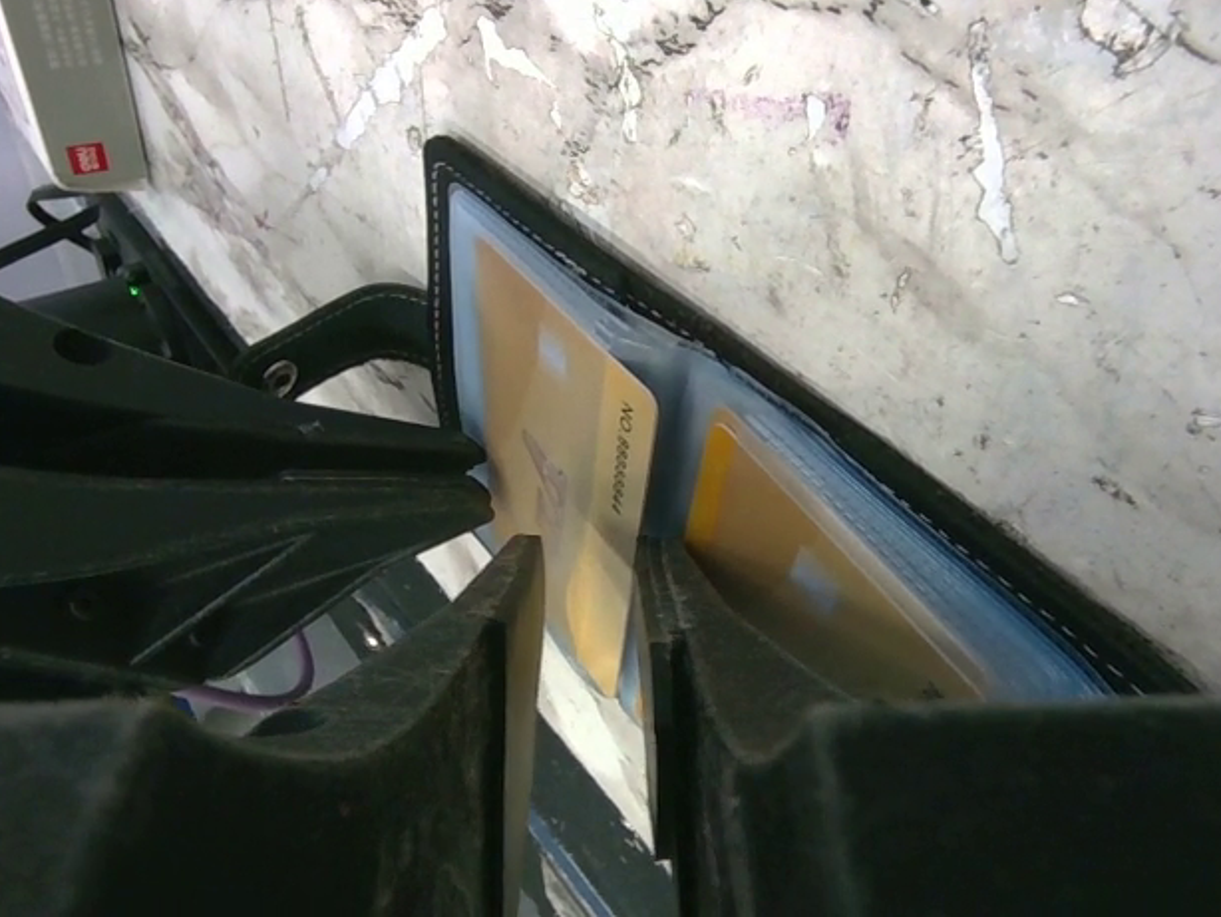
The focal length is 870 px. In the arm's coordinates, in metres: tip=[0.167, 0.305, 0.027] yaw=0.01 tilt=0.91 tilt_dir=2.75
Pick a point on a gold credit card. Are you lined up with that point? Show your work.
Gold credit card: pixel (571, 408)
Spot straight below the gripper: (665, 513)
Gap right in the picture ≈ -0.013 m
Gap up in the picture ≈ 0.020 m
Picture right, in the arm's axes = (cos(yaw), sin(yaw)) = (cos(0.01), sin(0.01)) = (1.000, 0.010)
Picture up, in the arm's axes = (-sin(yaw), cos(yaw)) = (-0.010, 1.000)
Move = gap right × picture right + gap up × picture up = -0.013 × (1.000, 0.010) + 0.020 × (-0.010, 1.000) = (-0.013, 0.020) m
Goal = tip + move = (0.167, 0.305) + (-0.013, 0.020) = (0.154, 0.325) m
Length of the move = √((-0.013)² + 0.020²) = 0.024 m
Lined up (within 0.02 m)? 0.024 ≥ 0.02, so no
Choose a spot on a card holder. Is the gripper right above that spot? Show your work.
Card holder: pixel (671, 341)
Spot straight below the gripper: (665, 513)
Gap right in the picture ≈ 0.007 m
Gap up in the picture ≈ 0.039 m
Picture right, in the arm's axes = (cos(yaw), sin(yaw)) = (cos(0.01), sin(0.01)) = (1.000, 0.010)
Picture up, in the arm's axes = (-sin(yaw), cos(yaw)) = (-0.010, 1.000)
Move = gap right × picture right + gap up × picture up = 0.007 × (1.000, 0.010) + 0.039 × (-0.010, 1.000) = (0.007, 0.039) m
Goal = tip + move = (0.167, 0.305) + (0.007, 0.039) = (0.174, 0.344) m
Length of the move = √(0.007² + 0.039²) = 0.040 m
Lined up (within 0.02 m)? 0.040 ≥ 0.02, so no
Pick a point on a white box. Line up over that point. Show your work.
White box: pixel (44, 10)
Spot straight below the gripper: (665, 513)
Gap right in the picture ≈ -0.278 m
Gap up in the picture ≈ 0.067 m
Picture right, in the arm's axes = (cos(yaw), sin(yaw)) = (cos(0.01), sin(0.01)) = (1.000, 0.010)
Picture up, in the arm's axes = (-sin(yaw), cos(yaw)) = (-0.010, 1.000)
Move = gap right × picture right + gap up × picture up = -0.278 × (1.000, 0.010) + 0.067 × (-0.010, 1.000) = (-0.279, 0.064) m
Goal = tip + move = (0.167, 0.305) + (-0.279, 0.064) = (-0.112, 0.369) m
Length of the move = √((-0.279)² + 0.064²) = 0.286 m
Lined up before the move (within 0.02 m)? 0.286 ≥ 0.02, so no
